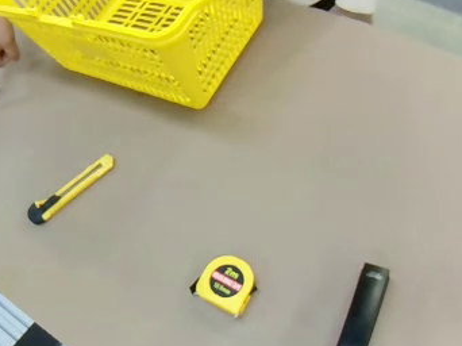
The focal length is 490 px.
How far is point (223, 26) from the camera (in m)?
0.575
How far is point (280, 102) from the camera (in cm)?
62.5
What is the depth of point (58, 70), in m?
0.790
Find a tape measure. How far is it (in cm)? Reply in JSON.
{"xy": [227, 283], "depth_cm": 53.4}
